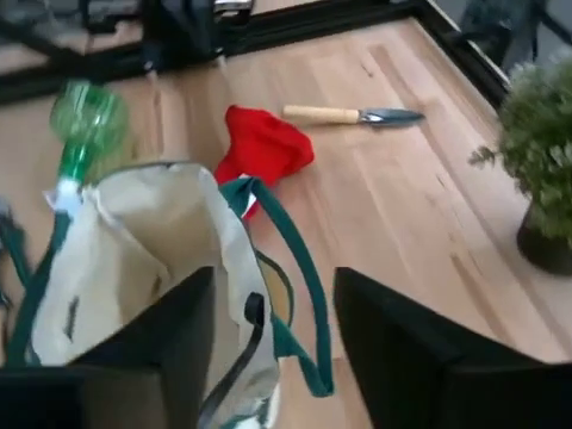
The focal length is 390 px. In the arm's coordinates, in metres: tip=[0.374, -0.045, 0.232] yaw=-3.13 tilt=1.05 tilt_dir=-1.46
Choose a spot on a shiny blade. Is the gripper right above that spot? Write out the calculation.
Shiny blade: at (373, 117)
Going straight down, the gripper lands: below the picture
Gap right in the picture ~ 0.114 m
Gap up in the picture ~ 0.346 m
Picture right, in the arm's axes = (cos(yaw), sin(yaw)) = (cos(-3.13), sin(-3.13)) = (-1.000, -0.012)
Picture up, in the arm's axes = (-sin(yaw), cos(yaw)) = (0.012, -1.000)
Move = gap right * picture right + gap up * picture up = 0.114 * (-1.000, -0.012) + 0.346 * (0.012, -1.000) = (-0.110, -0.347) m
Goal = tip + move = (0.374, -0.045) + (-0.110, -0.347) = (0.264, -0.392) m
Length of the move = sqrt((-0.110)**2 + (-0.347)**2) = 0.364 m
Lined up (within 0.02 m)? 0.364 >= 0.02, so no
